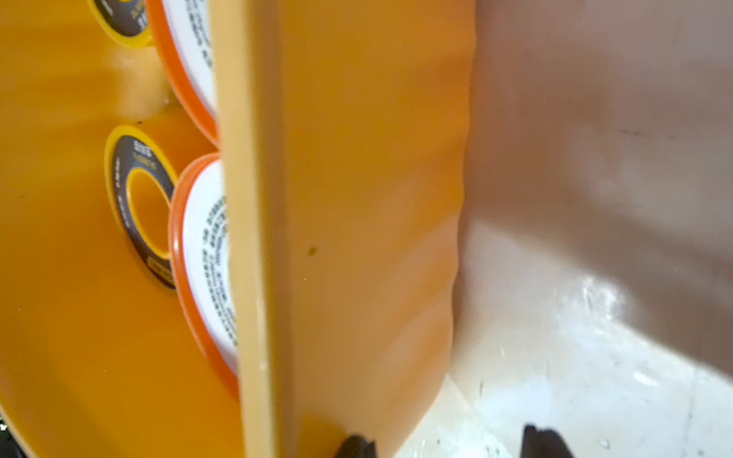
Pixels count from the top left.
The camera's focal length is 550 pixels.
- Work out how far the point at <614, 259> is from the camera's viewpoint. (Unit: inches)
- Around 4.1 in.
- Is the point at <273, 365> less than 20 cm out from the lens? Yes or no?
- Yes
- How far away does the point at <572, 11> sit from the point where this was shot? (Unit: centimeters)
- It's 9.3 cm away.
